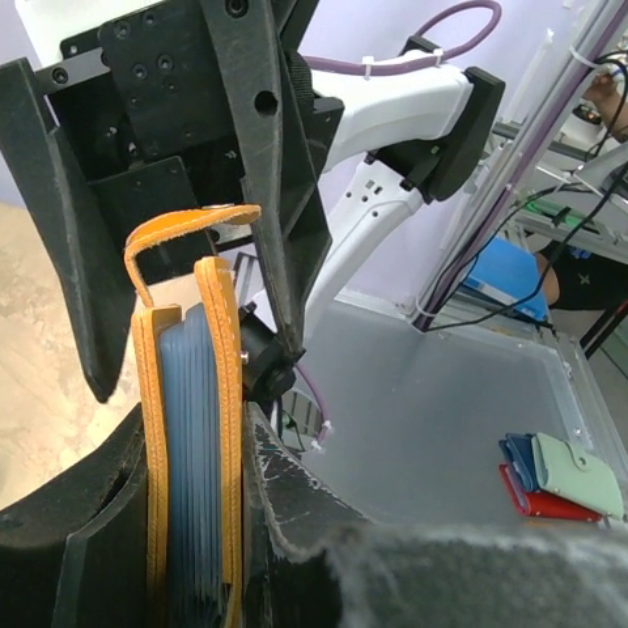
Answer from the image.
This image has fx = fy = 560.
The card holder at (576, 476) is approximately 12 cm in width.
